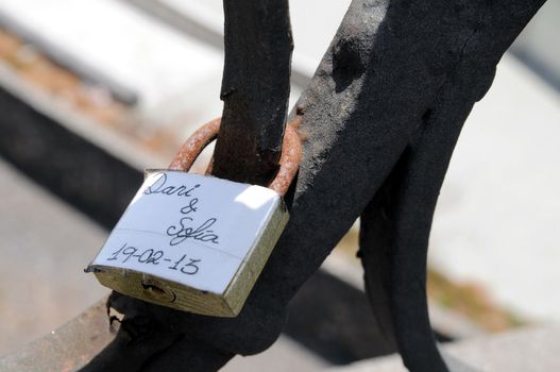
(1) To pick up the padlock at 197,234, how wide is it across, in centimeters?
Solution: 4.0
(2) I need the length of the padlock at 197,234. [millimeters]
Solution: 58
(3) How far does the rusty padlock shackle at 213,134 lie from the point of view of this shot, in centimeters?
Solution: 40.1
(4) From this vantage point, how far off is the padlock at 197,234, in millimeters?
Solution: 373
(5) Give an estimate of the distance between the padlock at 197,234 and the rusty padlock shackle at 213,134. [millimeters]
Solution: 39
